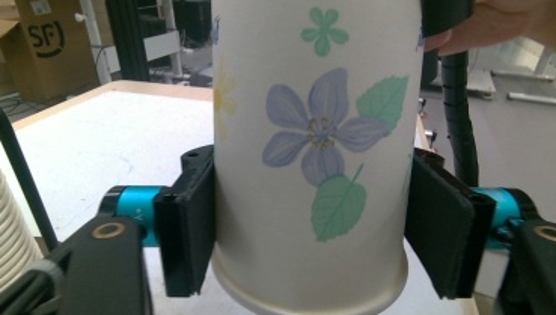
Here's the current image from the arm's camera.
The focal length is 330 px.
1. Q: distance between the point at (51, 27) and the point at (311, 94)? Answer in millimeters.
~2706 mm
2. Find the distance between the point at (172, 213) and the point at (181, 302). Answer in millimeters.
Roughly 158 mm in a straight line.
3. If you stretched a string from the point at (42, 95) straight to the point at (375, 107), how long would it be? Answer in millimeters.
I'd say 2750 mm.
4. Is the point at (42, 95) nearer the camera than the point at (261, 171), or is it the reverse?
Pretty sure it's the point at (261, 171).
5. Which is the more distant of the point at (375, 107) and the point at (181, 302)?
The point at (181, 302) is the more distant one.
6. What's farther from the viewpoint: the point at (311, 94) or the point at (51, 27)?
The point at (51, 27), I'd say.
7. So how far away from us is the point at (172, 213) in this picture? Answer in millimeters.
Close to 76 mm.
